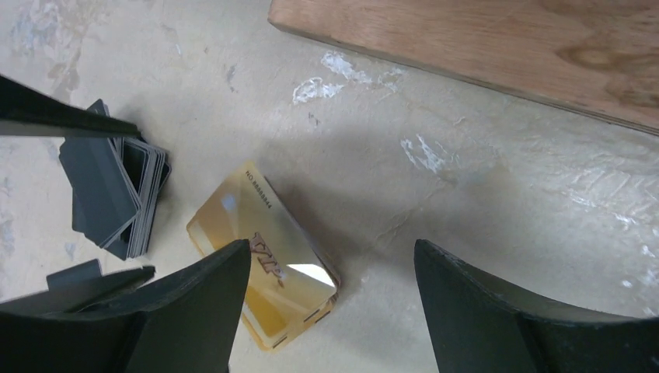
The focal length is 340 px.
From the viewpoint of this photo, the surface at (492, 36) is 0.15 m away.
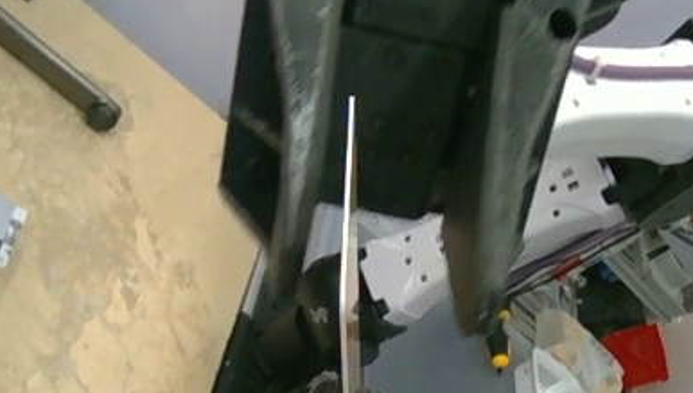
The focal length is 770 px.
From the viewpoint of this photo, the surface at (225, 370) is 0.65 m away.
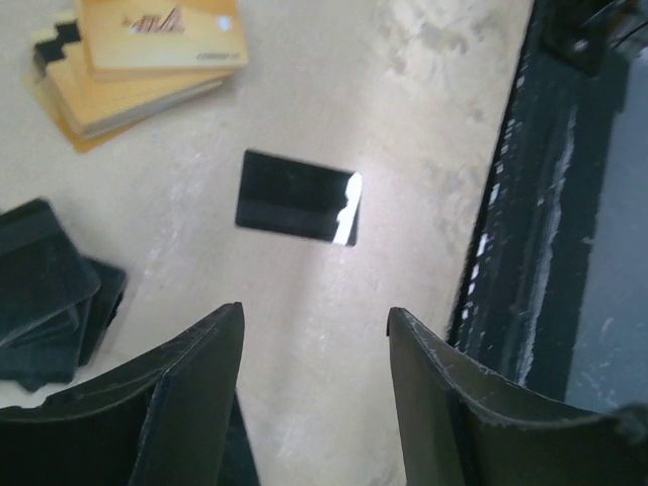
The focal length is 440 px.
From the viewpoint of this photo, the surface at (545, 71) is 0.39 m away.
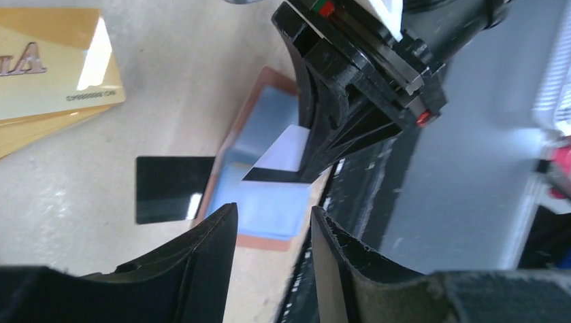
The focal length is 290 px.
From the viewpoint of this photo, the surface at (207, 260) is 0.09 m away.
